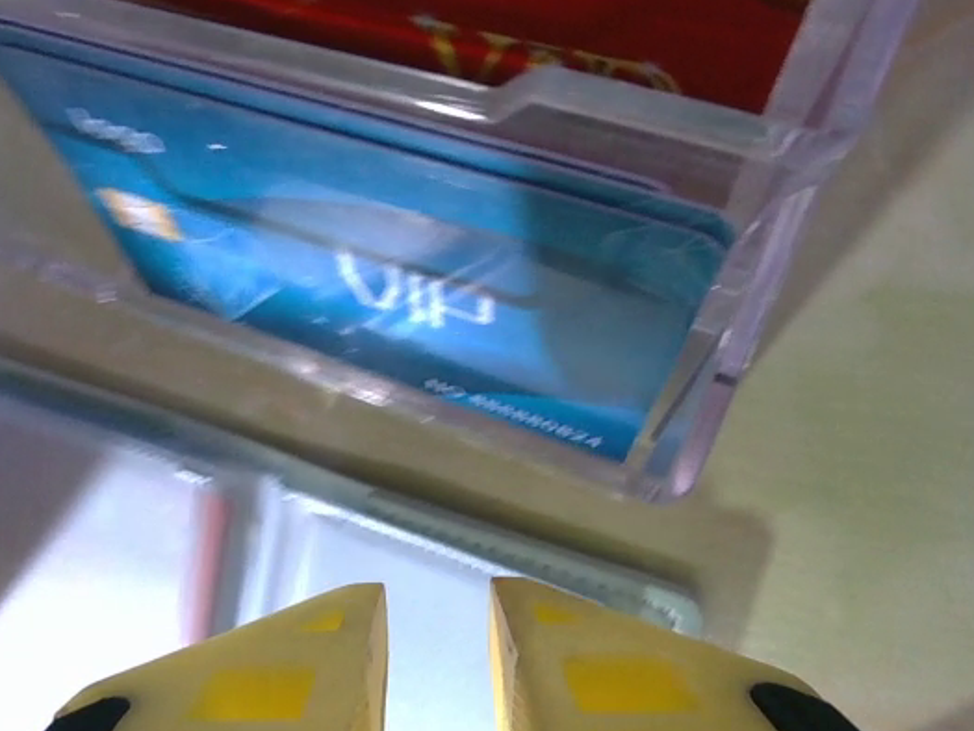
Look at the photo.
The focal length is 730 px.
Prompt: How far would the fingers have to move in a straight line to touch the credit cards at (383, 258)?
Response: Estimated at 0.046 m.

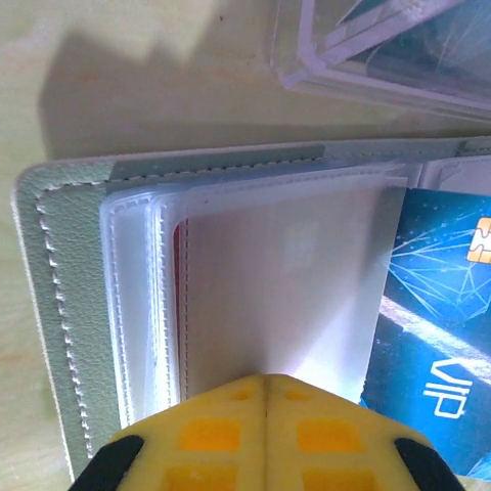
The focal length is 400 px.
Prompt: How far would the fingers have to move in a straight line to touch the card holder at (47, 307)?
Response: Estimated at 0.050 m.

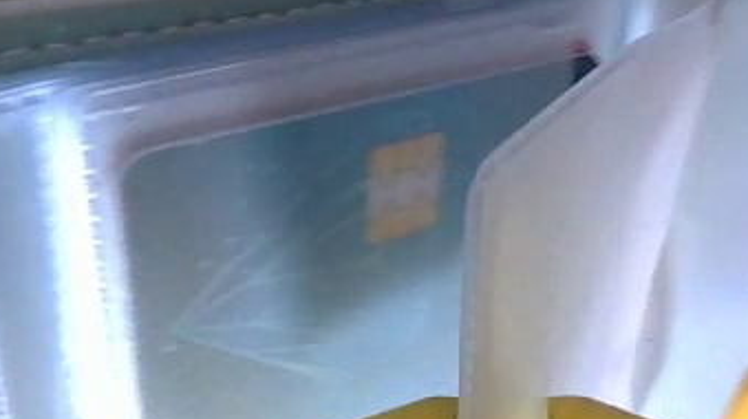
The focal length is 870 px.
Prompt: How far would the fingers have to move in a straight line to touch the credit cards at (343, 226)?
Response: Estimated at 0.028 m.

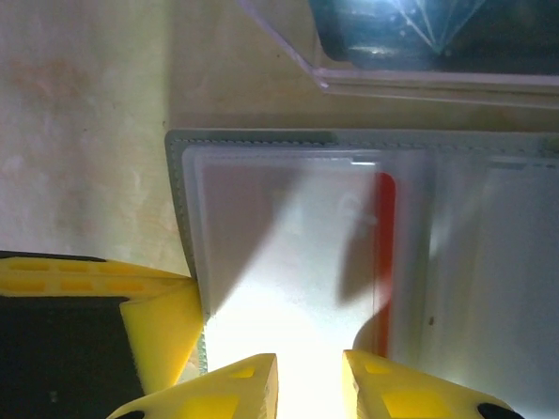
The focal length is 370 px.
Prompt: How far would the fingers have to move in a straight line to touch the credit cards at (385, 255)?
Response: Estimated at 0.036 m.

